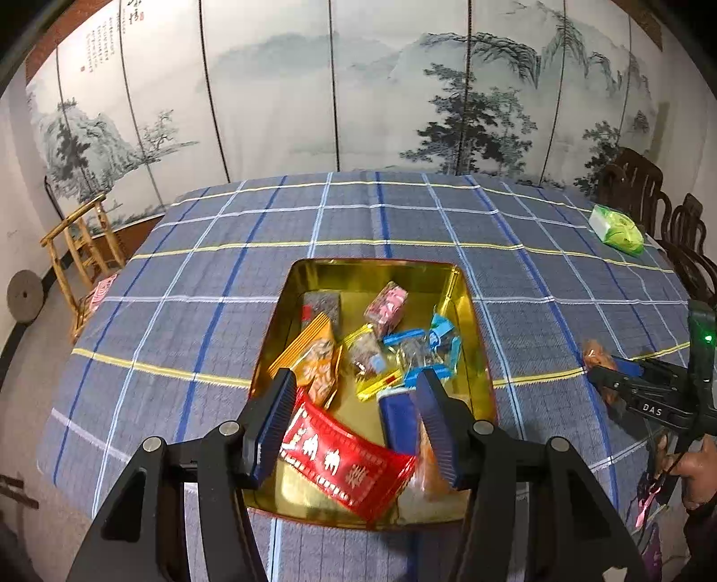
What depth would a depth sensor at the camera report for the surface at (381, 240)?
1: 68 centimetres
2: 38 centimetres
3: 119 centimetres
2

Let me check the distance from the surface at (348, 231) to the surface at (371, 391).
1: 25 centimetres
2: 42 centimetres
1

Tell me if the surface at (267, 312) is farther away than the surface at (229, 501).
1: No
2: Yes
2

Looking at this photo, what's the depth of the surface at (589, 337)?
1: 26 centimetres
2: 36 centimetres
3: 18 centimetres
1

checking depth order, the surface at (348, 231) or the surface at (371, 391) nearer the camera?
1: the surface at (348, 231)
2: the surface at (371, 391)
2

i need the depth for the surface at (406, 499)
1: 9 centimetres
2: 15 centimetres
2

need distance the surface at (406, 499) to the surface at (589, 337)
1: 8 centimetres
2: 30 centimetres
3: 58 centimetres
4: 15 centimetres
2

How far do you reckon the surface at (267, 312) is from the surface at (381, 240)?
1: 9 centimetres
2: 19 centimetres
2

